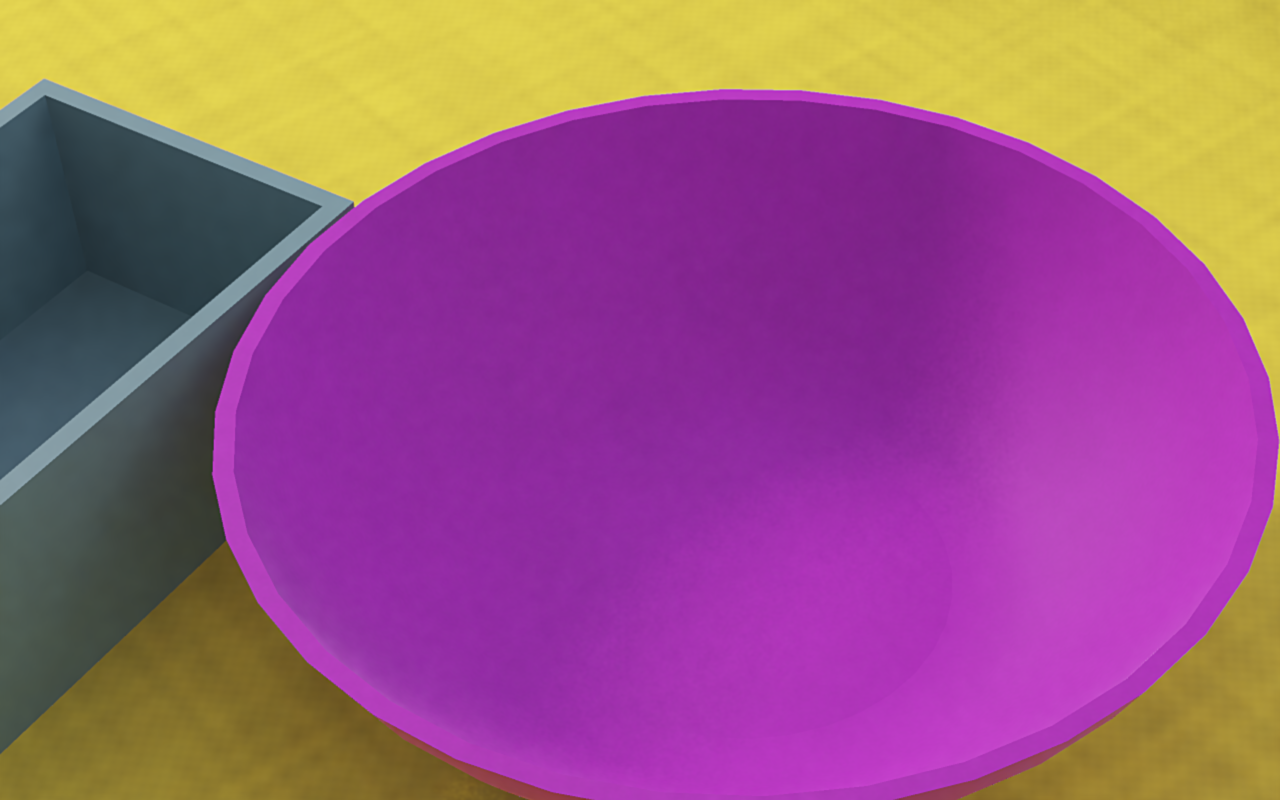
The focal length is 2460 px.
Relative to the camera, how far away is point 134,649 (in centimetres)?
38.6

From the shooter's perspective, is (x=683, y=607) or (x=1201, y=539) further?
(x=683, y=607)

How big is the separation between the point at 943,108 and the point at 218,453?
18.7 centimetres

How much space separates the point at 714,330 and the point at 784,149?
0.03 m

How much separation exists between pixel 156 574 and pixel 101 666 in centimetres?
1.7

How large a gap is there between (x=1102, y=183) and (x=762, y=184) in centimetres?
5.8

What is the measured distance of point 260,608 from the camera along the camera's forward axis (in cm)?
39.1

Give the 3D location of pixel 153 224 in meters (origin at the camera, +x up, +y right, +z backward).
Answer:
(0.031, -0.085, -0.430)

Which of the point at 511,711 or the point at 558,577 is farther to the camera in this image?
the point at 558,577

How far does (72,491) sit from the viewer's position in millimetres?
363

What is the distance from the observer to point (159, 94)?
49.7 centimetres

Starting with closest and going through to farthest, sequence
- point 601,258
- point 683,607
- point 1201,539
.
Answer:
point 1201,539 < point 683,607 < point 601,258

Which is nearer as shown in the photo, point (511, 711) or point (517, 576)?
point (511, 711)

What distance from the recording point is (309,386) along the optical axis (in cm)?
38.2

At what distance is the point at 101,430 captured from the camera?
1.194 feet

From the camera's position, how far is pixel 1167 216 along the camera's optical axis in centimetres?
45.6

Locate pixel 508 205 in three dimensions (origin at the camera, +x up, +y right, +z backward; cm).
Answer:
(3.2, -2.2, -41.2)

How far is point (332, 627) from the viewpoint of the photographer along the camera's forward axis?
0.35 meters

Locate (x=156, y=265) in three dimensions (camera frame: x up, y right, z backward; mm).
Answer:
(24, -86, -437)

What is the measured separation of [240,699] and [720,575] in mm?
77

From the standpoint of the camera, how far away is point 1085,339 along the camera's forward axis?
394 millimetres

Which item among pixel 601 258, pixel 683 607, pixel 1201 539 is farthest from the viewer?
pixel 601 258

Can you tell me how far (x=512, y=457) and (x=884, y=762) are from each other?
8.6 centimetres
